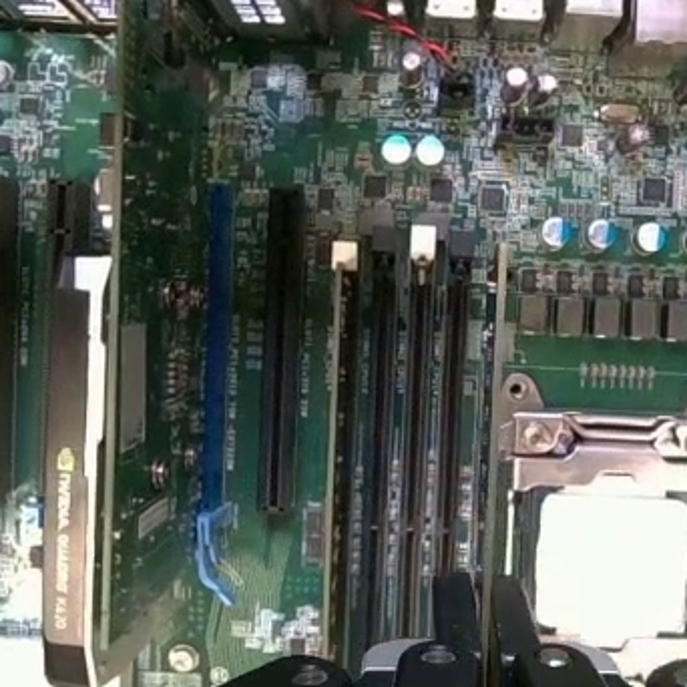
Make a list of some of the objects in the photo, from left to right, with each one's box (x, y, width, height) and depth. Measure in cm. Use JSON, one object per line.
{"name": "blue PCIe slot", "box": [195, 183, 40, 422], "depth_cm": 21.8}
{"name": "black RAM slot", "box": [259, 189, 46, 327], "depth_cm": 22.1}
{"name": "cylindrical capacitor", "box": [400, 50, 26, 40], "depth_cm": 21.3}
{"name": "cylindrical capacitor", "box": [500, 66, 30, 40], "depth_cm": 21.2}
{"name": "cylindrical capacitor", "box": [585, 219, 34, 34], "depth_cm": 21.8}
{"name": "cylindrical capacitor", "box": [633, 223, 36, 32], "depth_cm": 21.8}

